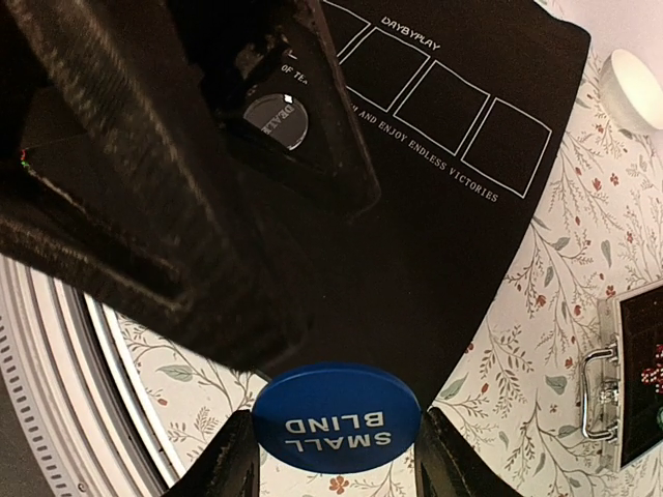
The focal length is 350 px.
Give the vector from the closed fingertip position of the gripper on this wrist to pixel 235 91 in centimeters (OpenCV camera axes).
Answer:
(-3.4, -10.4, 1.4)

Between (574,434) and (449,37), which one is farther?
(449,37)

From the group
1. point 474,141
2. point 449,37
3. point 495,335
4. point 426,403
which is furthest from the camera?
point 449,37

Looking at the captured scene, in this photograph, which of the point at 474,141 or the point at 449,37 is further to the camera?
the point at 449,37

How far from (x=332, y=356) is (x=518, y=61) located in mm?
385

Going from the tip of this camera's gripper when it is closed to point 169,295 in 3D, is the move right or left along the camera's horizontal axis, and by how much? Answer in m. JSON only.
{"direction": "left", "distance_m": 0.023}

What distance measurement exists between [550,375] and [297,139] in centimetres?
33.4

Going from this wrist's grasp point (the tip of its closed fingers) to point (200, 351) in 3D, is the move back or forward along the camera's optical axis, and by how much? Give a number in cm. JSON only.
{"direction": "back", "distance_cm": 4.6}

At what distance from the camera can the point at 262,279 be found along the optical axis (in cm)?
4.0

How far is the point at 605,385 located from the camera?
0.280 m

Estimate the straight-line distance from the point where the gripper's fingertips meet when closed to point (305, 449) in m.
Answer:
0.013

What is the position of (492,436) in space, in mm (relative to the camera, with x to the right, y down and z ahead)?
(150, 179, 277)

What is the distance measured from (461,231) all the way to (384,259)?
7.4 cm

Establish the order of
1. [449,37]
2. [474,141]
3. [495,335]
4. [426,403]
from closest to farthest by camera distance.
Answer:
[426,403], [495,335], [474,141], [449,37]

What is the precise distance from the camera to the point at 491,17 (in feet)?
1.169

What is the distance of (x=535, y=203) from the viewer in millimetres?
300

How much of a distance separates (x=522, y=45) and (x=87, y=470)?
67.8 centimetres

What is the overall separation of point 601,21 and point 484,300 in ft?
1.530

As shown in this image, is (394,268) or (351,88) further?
(351,88)

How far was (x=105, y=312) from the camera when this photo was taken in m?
0.273

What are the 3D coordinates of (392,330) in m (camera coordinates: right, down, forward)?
(0.048, 0.069, 0.281)

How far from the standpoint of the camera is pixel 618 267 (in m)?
0.317

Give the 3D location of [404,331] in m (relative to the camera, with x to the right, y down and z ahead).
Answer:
(0.058, 0.070, 0.281)

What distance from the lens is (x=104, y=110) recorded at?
0.030m

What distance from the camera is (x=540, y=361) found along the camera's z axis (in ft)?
0.958

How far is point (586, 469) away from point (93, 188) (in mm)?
600

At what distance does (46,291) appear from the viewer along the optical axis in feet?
0.867
